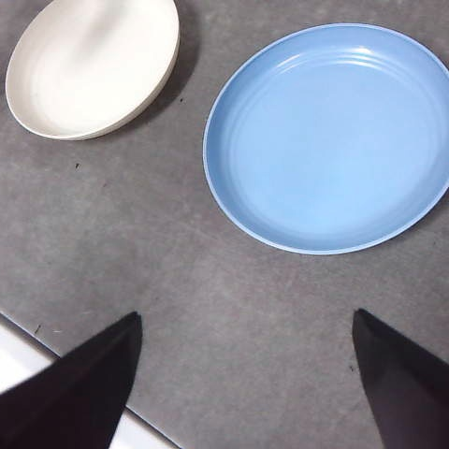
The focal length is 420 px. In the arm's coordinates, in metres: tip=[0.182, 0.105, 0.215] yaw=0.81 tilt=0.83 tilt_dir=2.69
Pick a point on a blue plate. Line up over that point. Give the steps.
Blue plate: at (335, 135)
Going straight down, the gripper lands at: (336, 372)
Gap right in the picture ≈ 0.015 m
Gap up in the picture ≈ 0.184 m
Picture right, in the arm's axes = (cos(yaw), sin(yaw)) = (cos(0.81), sin(0.81)) = (0.689, 0.724)
Picture up, in the arm's axes = (-sin(yaw), cos(yaw)) = (-0.724, 0.689)
Move = gap right × picture right + gap up × picture up = 0.015 × (0.689, 0.724) + 0.184 × (-0.724, 0.689) = (-0.123, 0.138) m
Goal = tip + move = (0.182, 0.105) + (-0.123, 0.138) = (0.059, 0.243) m
Length of the move = √((-0.123)² + 0.138²) = 0.185 m
Lined up before the move (within 0.02 m)? 0.185 ≥ 0.02, so no
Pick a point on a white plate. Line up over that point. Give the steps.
White plate: at (94, 63)
Going straight down, the gripper lands at: (336, 372)
Gap right in the picture ≈ -0.221 m
Gap up in the picture ≈ 0.307 m
Picture right, in the arm's axes = (cos(yaw), sin(yaw)) = (cos(0.81), sin(0.81)) = (0.689, 0.724)
Picture up, in the arm's axes = (-sin(yaw), cos(yaw)) = (-0.724, 0.689)
Move = gap right × picture right + gap up × picture up = -0.221 × (0.689, 0.724) + 0.307 × (-0.724, 0.689) = (-0.375, 0.052) m
Goal = tip + move = (0.182, 0.105) + (-0.375, 0.052) = (-0.193, 0.157) m
Length of the move = √((-0.375)² + 0.052²) = 0.379 m
Lined up before the move (within 0.02 m)? 0.379 ≥ 0.02, so no
